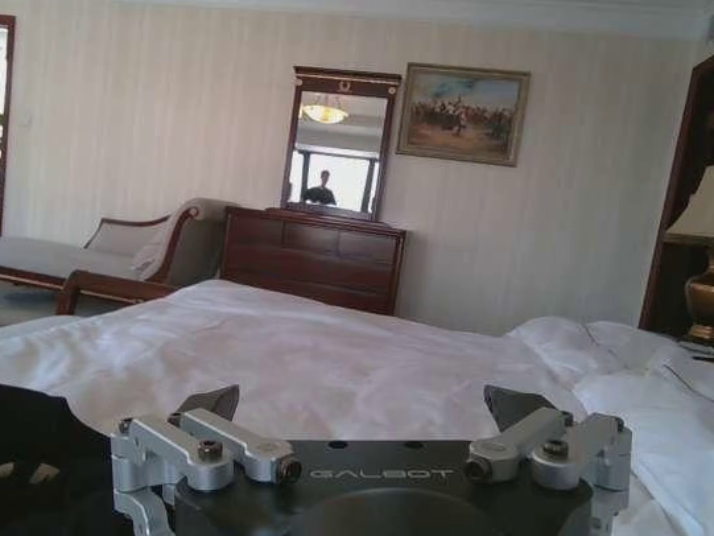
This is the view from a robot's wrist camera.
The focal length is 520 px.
Question: Checking: how far is the point at (590,201) from my camera right now?
Answer: Maybe 3.4 metres.

Question: What is the distance between the camera and the point at (19,217)?
Answer: Approximately 4.0 metres.

Question: Judging from the image, how far is the point at (81,243) from the point at (415,264)?
Answer: Approximately 2.6 metres.

Question: Work out how far the point at (222,132) is from the camera's viewpoint.
Answer: It's 3.7 metres away.

